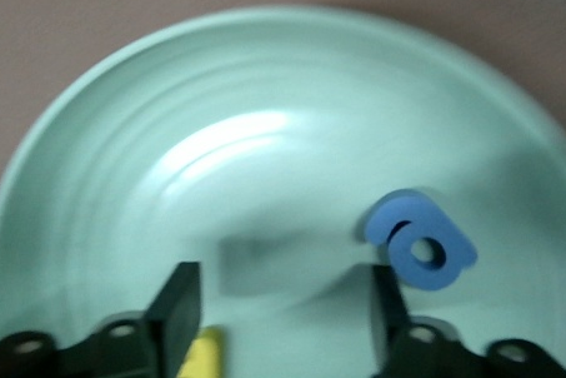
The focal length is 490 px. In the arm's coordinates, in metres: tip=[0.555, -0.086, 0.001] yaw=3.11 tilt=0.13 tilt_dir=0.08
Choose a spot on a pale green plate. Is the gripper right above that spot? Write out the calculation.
Pale green plate: at (287, 76)
Spot straight below the gripper: (286, 296)
Error right in the picture ≈ 0.005 m
Error up in the picture ≈ 0.077 m
Picture right, in the arm's axes = (cos(yaw), sin(yaw)) = (cos(3.11), sin(3.11)) = (-1.000, 0.032)
Picture up, in the arm's axes = (-sin(yaw), cos(yaw)) = (-0.032, -1.000)
Move = error right × picture right + error up × picture up = 0.005 × (-1.000, 0.032) + 0.077 × (-0.032, -1.000) = (-0.007, -0.077) m
Goal = tip + move = (0.555, -0.086) + (-0.007, -0.077) = (0.548, -0.163) m
Distance to move = √((-0.007)² + (-0.077)²) = 0.077 m
Lined up (within 0.02 m)? 0.077 ≥ 0.02, so no
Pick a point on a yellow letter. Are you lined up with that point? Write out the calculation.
Yellow letter: at (201, 372)
Spot straight below the gripper: (286, 296)
Error right in the picture ≈ -0.029 m
Error up in the picture ≈ -0.025 m
Picture right, in the arm's axes = (cos(yaw), sin(yaw)) = (cos(3.11), sin(3.11)) = (-1.000, 0.032)
Picture up, in the arm's axes = (-sin(yaw), cos(yaw)) = (-0.032, -1.000)
Move = error right × picture right + error up × picture up = -0.029 × (-1.000, 0.032) + (-0.025) × (-0.032, -1.000) = (0.030, 0.024) m
Goal = tip + move = (0.555, -0.086) + (0.030, 0.024) = (0.585, -0.062) m
Distance to move = √(0.030² + 0.024²) = 0.038 m
Lined up (within 0.02 m)? 0.038 ≥ 0.02, so no
